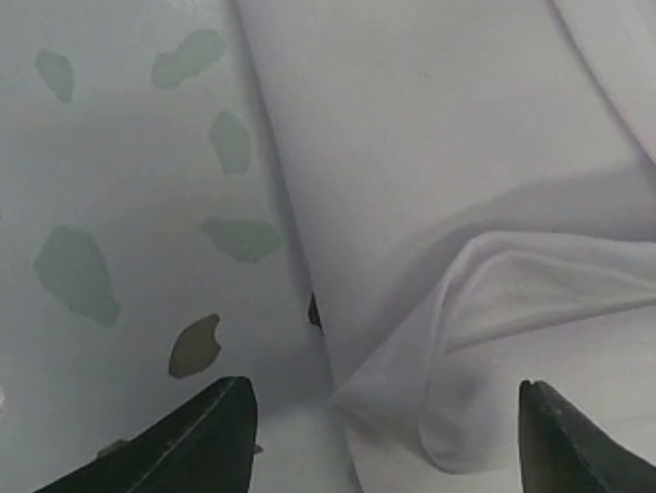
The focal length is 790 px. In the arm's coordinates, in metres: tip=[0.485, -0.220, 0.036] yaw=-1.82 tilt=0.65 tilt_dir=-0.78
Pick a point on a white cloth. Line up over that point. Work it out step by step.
White cloth: at (502, 206)
Going straight down, the gripper lands at: (382, 391)
Error right in the image ≈ 0.034 m
Error up in the image ≈ 0.029 m
Image right, in the arm's axes = (cos(yaw), sin(yaw)) = (cos(-1.82), sin(-1.82)) = (-0.247, -0.969)
Image up, in the arm's axes = (-sin(yaw), cos(yaw)) = (0.969, -0.247)
Move = error right × image right + error up × image up = 0.034 × (-0.247, -0.969) + 0.029 × (0.969, -0.247) = (0.020, -0.040) m
Target = tip + move = (0.485, -0.220) + (0.020, -0.040) = (0.505, -0.260) m
Length of the move = √(0.020² + (-0.040)²) = 0.045 m
Lined up before moving (within 0.02 m)? 0.045 ≥ 0.02, so no
